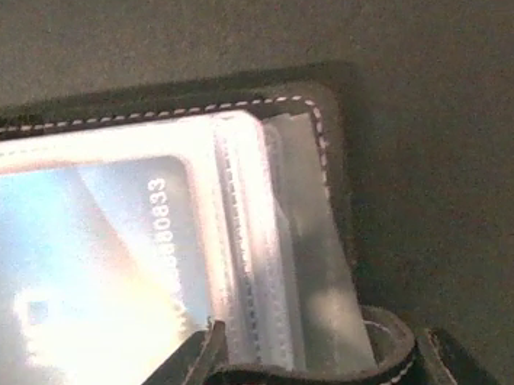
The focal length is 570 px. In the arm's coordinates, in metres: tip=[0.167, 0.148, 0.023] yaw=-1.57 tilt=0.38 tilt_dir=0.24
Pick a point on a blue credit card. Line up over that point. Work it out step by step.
Blue credit card: at (63, 281)
Spot straight below the gripper: (319, 360)
Error right in the picture ≈ -0.046 m
Error up in the picture ≈ 0.012 m
Picture right, in the arm's axes = (cos(yaw), sin(yaw)) = (cos(-1.57), sin(-1.57)) = (0.001, -1.000)
Picture up, in the arm's axes = (-sin(yaw), cos(yaw)) = (1.000, 0.001)
Move = error right × picture right + error up × picture up = -0.046 × (0.001, -1.000) + 0.012 × (1.000, 0.001) = (0.012, 0.046) m
New position = tip + move = (0.167, 0.148) + (0.012, 0.046) = (0.179, 0.194) m
Distance to move = √(0.012² + 0.046²) = 0.048 m
Lined up already (within 0.02 m)? 0.048 ≥ 0.02, so no
